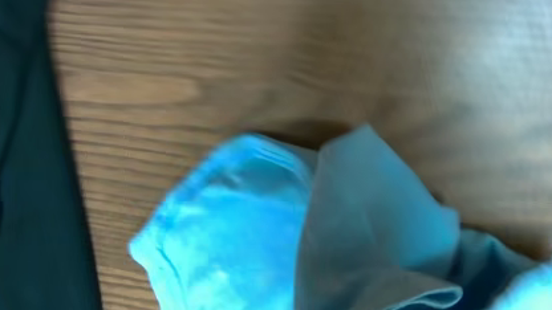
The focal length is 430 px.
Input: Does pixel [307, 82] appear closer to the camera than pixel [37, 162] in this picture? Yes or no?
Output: Yes.
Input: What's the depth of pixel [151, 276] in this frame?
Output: 27.3cm.
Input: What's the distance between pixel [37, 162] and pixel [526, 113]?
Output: 26.6cm.
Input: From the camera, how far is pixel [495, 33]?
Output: 18.1cm.
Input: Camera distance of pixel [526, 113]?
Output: 18.5cm.
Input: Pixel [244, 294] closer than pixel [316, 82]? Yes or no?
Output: No.
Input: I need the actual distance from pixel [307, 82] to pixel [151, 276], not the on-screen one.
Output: 15.5cm.
